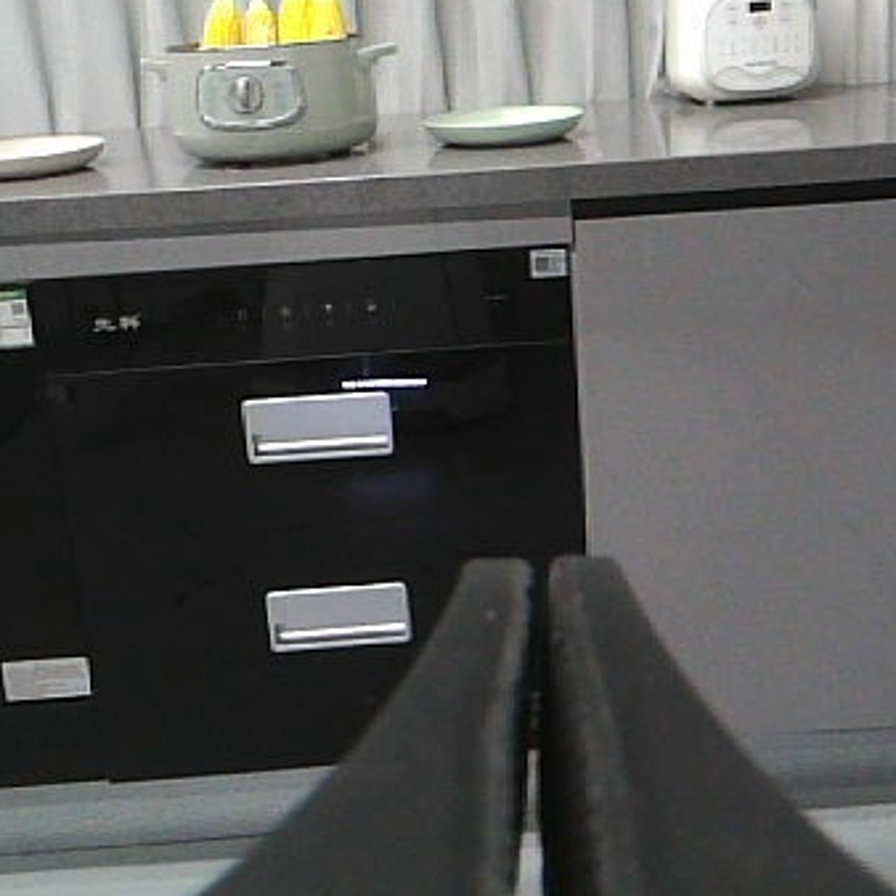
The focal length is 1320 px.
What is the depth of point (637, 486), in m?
1.503
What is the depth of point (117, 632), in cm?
153.4
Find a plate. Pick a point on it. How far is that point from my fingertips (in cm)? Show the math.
Where the fingertips would meet: pixel (547, 660), depth ~ 12.0 cm
Plate: pixel (486, 128), depth ~ 151.6 cm
Forward = object depth - fingertip depth = 151.6 - 12.0 = 139.6 cm
Right of the fingertips ~ -6.9 cm
Down from the fingertips ~ -26.0 cm
Straight-line distance = sqrt(forward**2 + right**2 + down**2) = sqrt(139.6**2 + (-6.9)**2 + (-26.0)**2) = 142.2 cm
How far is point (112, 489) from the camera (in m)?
1.483
